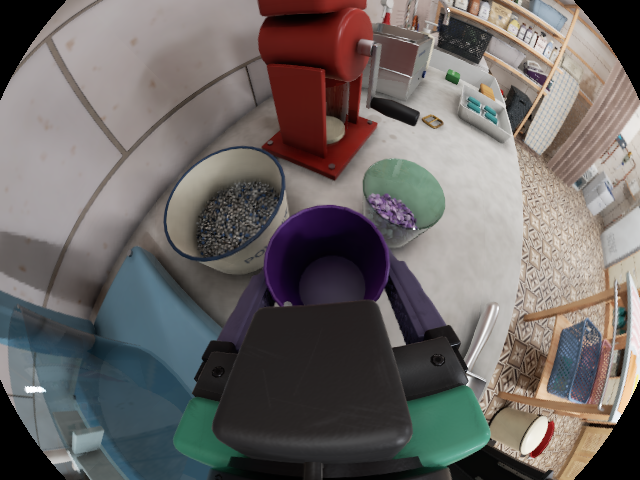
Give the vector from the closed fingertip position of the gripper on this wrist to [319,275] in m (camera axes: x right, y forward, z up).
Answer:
(-0.007, 0.028, -0.021)

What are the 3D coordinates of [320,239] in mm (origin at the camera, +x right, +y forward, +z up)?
(0, 168, 0)

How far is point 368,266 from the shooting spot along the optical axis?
0.532ft

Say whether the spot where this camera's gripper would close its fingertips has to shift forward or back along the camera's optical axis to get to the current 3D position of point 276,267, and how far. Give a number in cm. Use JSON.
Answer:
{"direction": "back", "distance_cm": 3.4}

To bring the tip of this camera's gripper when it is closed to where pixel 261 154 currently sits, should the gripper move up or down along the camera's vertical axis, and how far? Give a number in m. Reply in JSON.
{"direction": "up", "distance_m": 0.112}

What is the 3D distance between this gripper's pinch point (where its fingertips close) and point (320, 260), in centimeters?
3.5

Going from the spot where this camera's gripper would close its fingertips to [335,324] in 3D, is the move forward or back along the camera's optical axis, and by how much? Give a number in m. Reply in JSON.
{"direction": "back", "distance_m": 0.126}

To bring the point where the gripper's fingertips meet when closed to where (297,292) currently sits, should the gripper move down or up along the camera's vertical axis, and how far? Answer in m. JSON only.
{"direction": "down", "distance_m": 0.034}

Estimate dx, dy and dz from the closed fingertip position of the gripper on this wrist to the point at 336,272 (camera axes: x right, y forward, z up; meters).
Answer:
(0.009, 0.028, -0.018)

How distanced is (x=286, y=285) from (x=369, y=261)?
65 mm

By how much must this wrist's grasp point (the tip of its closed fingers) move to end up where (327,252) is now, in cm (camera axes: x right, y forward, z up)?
(0.0, 2.7, 0.1)

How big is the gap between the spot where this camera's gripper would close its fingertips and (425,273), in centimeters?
14.1

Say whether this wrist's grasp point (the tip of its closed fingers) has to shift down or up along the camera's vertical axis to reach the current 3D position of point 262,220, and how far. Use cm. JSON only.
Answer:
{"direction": "up", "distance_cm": 3.6}

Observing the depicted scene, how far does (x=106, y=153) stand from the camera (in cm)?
17.3

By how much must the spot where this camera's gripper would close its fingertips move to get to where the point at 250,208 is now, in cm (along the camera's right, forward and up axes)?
(-9.6, 9.1, 5.3)

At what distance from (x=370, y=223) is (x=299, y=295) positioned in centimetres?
10.3

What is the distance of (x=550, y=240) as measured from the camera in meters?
1.122

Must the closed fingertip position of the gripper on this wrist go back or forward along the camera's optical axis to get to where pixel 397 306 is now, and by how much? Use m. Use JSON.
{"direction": "back", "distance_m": 0.071}

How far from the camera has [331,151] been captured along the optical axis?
301 millimetres

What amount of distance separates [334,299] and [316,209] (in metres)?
0.093
